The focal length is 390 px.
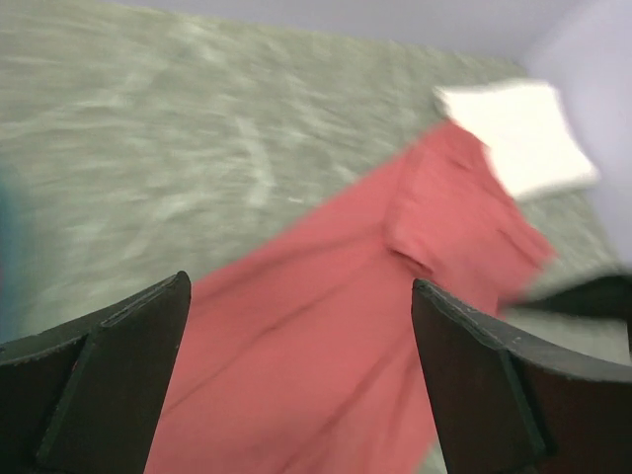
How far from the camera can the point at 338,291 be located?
1.462ft

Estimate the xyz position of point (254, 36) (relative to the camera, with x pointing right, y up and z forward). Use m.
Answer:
(-0.087, 0.292, 0.552)

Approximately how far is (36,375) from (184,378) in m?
0.31

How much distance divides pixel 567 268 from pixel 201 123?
1.986 ft

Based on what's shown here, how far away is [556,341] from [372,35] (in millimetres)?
565

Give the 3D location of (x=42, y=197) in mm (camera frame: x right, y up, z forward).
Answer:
(-260, 40, 365)

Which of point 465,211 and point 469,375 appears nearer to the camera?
point 469,375

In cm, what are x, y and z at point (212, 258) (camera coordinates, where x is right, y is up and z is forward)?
(-10.7, -2.0, 40.8)

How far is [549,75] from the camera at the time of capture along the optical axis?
0.80 metres

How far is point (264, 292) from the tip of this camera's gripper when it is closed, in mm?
271

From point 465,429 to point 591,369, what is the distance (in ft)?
0.13

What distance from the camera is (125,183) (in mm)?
401

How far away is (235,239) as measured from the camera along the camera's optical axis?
425mm

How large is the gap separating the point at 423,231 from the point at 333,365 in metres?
0.22

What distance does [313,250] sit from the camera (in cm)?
45.4

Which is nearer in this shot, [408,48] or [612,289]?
[612,289]

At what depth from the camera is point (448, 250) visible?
527mm

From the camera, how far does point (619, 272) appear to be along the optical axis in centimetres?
23.6

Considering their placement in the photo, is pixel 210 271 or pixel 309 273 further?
pixel 309 273

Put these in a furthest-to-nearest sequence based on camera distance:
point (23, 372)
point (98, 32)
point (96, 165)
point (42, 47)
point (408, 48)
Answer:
point (408, 48) → point (98, 32) → point (42, 47) → point (96, 165) → point (23, 372)

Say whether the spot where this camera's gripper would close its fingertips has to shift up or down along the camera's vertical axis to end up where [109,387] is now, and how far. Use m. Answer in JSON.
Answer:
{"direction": "down", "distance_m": 0.018}

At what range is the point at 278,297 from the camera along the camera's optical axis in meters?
0.42

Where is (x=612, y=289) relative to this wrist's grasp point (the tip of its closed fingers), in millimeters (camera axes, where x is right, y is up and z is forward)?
(186, -13, 82)

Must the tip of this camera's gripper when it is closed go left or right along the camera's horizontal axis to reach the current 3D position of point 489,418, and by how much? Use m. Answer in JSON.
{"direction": "right", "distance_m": 0.043}

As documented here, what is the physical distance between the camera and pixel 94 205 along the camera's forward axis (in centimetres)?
38.1

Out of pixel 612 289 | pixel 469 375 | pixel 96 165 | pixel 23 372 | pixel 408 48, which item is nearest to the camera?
pixel 23 372

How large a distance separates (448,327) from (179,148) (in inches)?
15.95
